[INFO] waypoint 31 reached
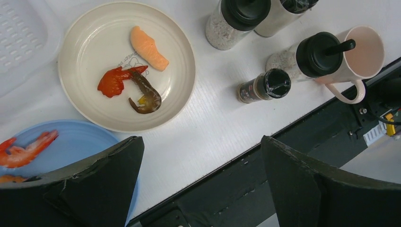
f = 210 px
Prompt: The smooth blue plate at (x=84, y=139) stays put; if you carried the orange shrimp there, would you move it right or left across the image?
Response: right

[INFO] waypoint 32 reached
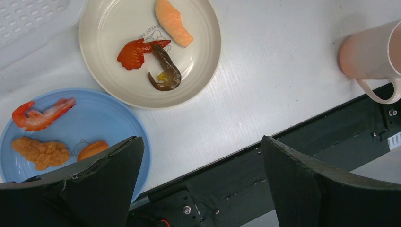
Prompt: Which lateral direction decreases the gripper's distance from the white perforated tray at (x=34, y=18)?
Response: left

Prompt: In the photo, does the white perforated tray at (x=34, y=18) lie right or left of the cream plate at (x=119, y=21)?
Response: left

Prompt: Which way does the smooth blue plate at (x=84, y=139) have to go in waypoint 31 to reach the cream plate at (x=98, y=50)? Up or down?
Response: up

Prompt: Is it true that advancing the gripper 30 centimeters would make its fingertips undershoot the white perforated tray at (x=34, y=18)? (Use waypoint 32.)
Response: no

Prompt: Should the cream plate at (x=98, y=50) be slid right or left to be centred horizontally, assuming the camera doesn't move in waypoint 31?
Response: right

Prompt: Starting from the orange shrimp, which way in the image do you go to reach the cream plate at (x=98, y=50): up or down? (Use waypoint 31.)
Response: up

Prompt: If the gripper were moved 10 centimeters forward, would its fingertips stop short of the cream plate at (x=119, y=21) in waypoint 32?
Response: yes

